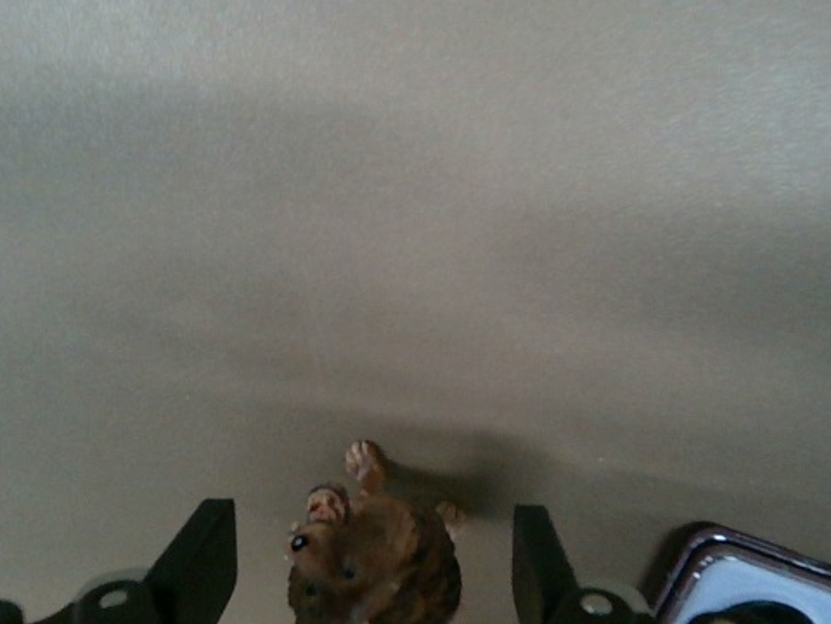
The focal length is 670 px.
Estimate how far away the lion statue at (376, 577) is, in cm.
13.2
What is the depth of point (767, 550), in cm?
17.8
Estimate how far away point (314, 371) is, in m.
0.183
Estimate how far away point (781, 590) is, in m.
0.174
